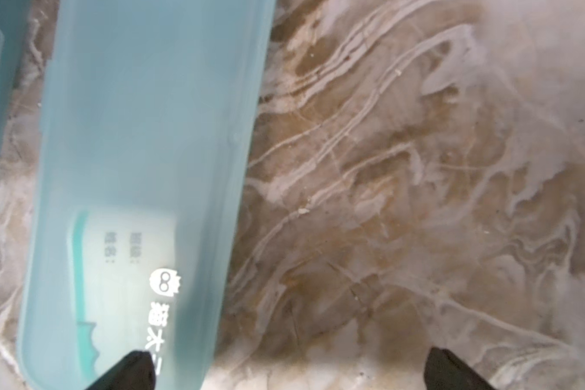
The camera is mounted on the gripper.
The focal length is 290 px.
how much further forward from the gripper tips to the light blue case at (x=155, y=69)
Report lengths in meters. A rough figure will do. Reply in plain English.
0.05 m forward.
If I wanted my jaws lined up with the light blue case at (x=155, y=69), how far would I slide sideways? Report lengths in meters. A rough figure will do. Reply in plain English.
Approximately 0.05 m left.
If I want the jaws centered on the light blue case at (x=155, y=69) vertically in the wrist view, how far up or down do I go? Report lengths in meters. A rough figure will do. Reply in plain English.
Shift 0.08 m up to line up.
